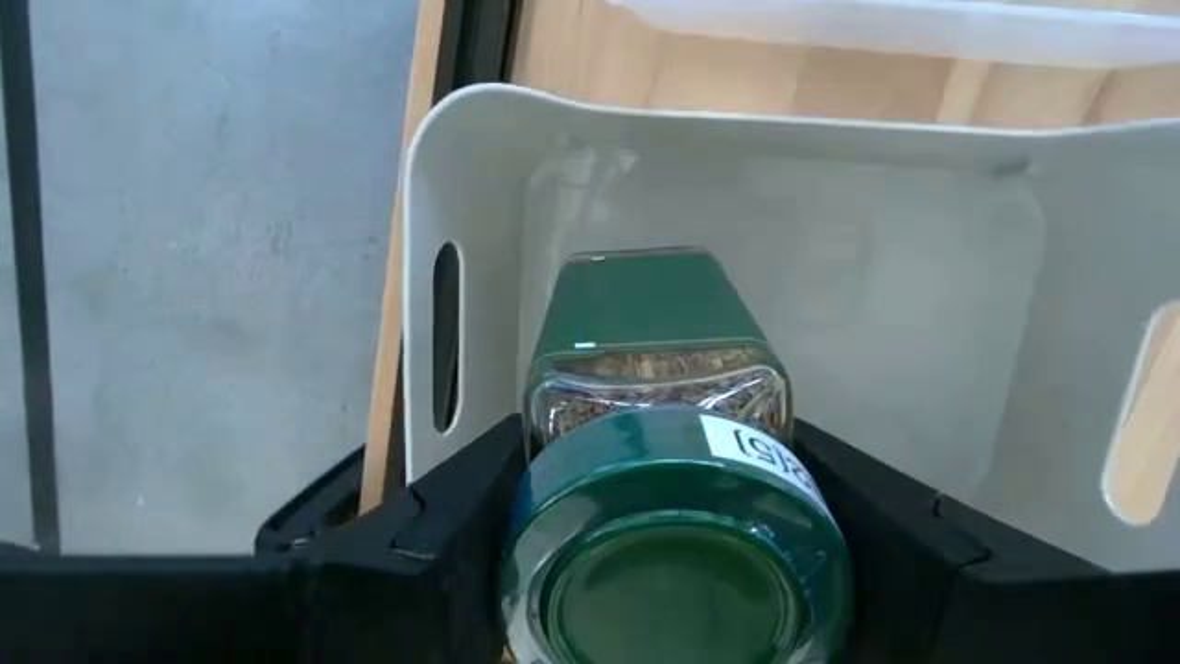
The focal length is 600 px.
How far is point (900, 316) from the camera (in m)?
0.209
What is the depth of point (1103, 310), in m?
0.166
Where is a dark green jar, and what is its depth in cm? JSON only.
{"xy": [677, 554], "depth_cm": 6.7}
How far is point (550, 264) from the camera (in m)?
0.223
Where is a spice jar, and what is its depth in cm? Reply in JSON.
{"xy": [653, 342], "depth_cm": 9.5}
